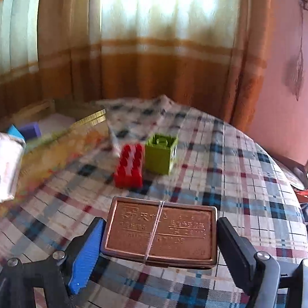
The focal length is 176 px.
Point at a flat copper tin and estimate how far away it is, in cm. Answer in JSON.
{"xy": [161, 233], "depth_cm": 10.4}
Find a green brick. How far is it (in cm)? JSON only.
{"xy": [161, 153], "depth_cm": 19.8}
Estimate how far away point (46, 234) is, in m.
0.142
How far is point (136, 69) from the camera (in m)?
0.584
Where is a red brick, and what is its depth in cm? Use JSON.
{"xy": [129, 165], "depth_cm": 20.5}
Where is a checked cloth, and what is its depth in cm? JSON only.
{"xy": [229, 176], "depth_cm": 21.4}
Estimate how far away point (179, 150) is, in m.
0.264
